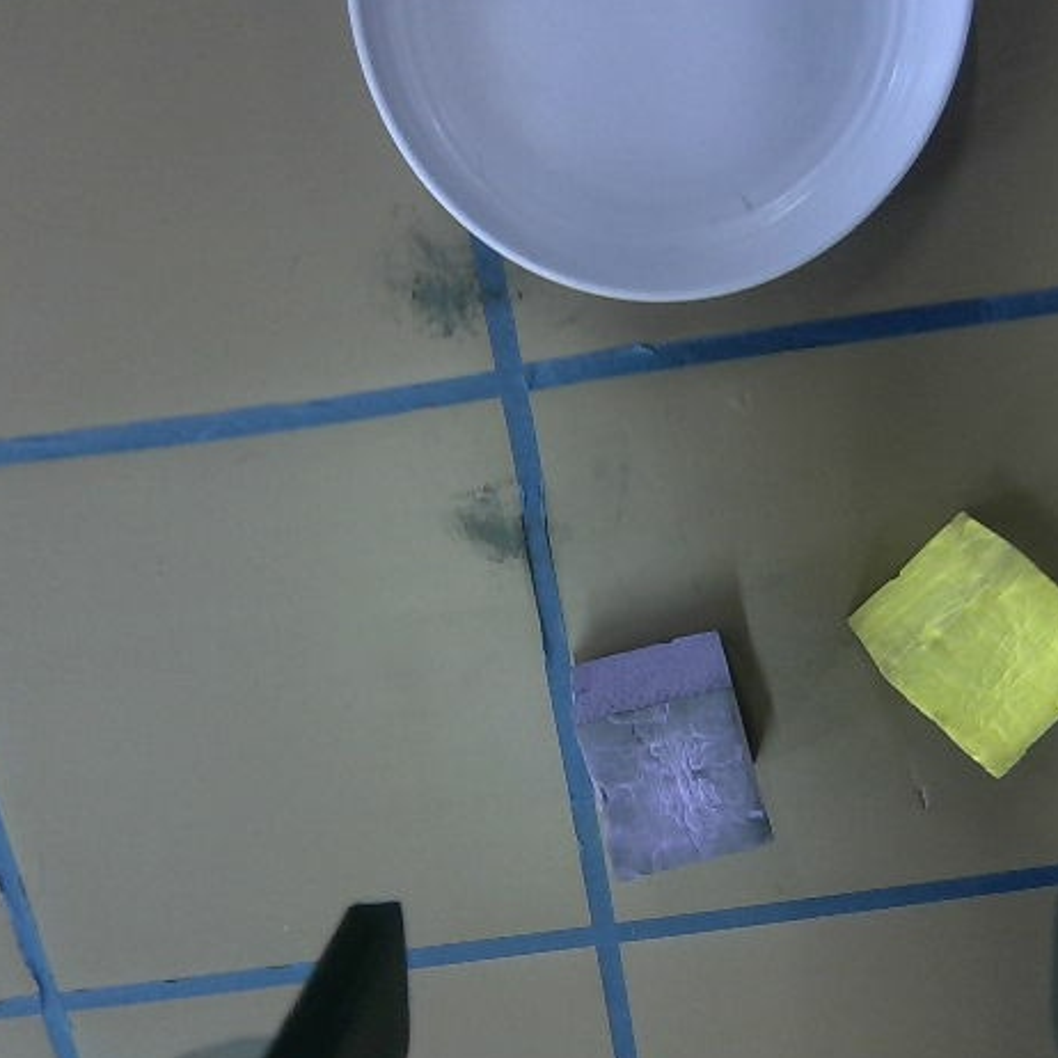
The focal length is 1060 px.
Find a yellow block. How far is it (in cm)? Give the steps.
Location: (988, 644)
Edge pixels: (918, 709), (1049, 578)
Apparent size = √((1049 - 918)² + (709 - 578)²) = 185 px
Real size ≈ 6.2 cm
Distance from the camera = focal length × real size / apparent size = 1060 × 6.2 / 185 = 35.5 cm
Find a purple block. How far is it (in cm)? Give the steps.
Location: (672, 772)
Edge pixels: (639, 650), (695, 863)
Apparent size = √((695 - 639)² + (863 - 650)²) = 220 px
Real size ≈ 8.1 cm
Distance from the camera = focal length × real size / apparent size = 1060 × 8.1 / 220 = 39.0 cm
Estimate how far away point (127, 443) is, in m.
0.40
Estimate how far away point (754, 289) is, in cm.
38.5
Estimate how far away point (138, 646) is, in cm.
41.6
